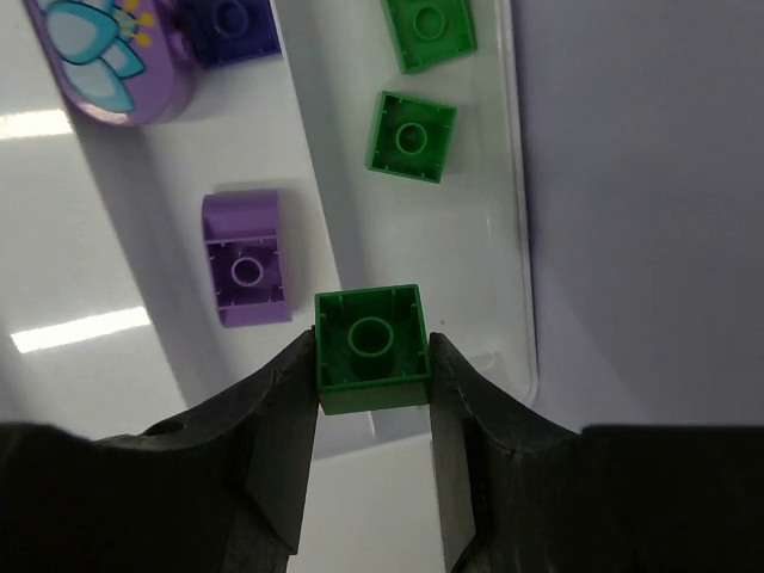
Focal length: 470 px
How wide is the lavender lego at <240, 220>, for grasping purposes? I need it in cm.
3.1 centimetres

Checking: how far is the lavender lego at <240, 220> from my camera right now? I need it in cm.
20.0 centimetres

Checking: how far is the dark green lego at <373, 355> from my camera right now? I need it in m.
0.132 metres

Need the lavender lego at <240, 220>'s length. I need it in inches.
2.3 inches

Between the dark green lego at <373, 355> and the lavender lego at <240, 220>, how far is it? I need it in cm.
10.2 centimetres

